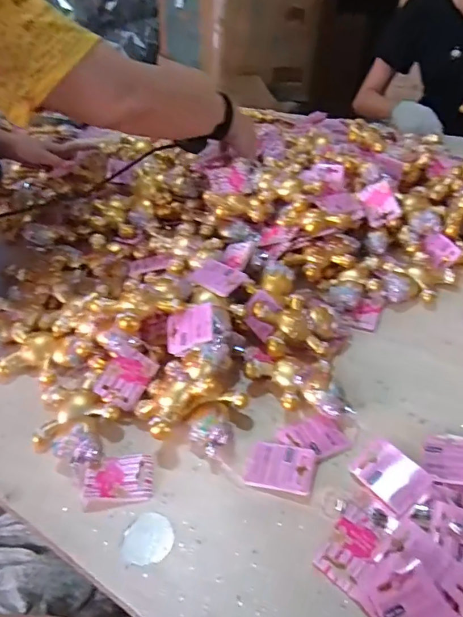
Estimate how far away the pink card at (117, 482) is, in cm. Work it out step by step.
Edge pixels: (81, 488), (153, 476)
Physical size ≈ 6.8 cm
Size in the image = √((153 − 81)² + (488 − 476)²) = 73 px
Focal length ≈ 460 px
Distance from the camera = focal length × physical size / size in the image = 460 × 6.8 / 73 = 42.8 cm
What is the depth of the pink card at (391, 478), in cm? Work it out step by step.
Edge pixels: (363, 451), (417, 502)
Physical size ≈ 6.6 cm
Size in the image = √((417 − 363)² + (502 − 451)²) = 74 px
Distance from the camera = focal length × physical size / size in the image = 460 × 6.6 / 74 = 41.0 cm
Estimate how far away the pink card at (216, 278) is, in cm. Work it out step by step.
Edge pixels: (189, 276), (249, 280)
Physical size ≈ 7.3 cm
Size in the image = √((249 − 189)² + (280 − 276)²) = 60 px
Distance from the camera = focal length × physical size / size in the image = 460 × 7.3 / 60 = 56.0 cm
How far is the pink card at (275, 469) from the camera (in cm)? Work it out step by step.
Edge pixels: (246, 463), (314, 476)
Physical size ≈ 6.4 cm
Size in the image = √((314 − 246)² + (476 − 463)²) = 69 px
Distance from the camera = focal length × physical size / size in the image = 460 × 6.4 / 69 = 42.7 cm
